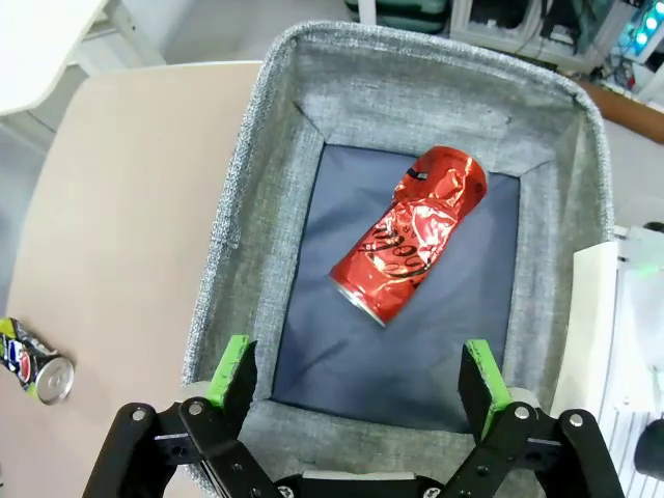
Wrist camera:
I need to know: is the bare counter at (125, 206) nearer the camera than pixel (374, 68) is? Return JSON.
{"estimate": false}
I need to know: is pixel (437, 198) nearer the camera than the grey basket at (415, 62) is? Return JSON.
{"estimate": false}
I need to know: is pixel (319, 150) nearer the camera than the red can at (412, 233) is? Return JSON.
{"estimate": false}
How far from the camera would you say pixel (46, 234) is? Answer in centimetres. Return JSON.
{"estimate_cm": 30.7}
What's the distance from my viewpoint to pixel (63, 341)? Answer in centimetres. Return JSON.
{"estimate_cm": 27.5}
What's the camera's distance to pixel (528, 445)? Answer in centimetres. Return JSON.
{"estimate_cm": 8.0}
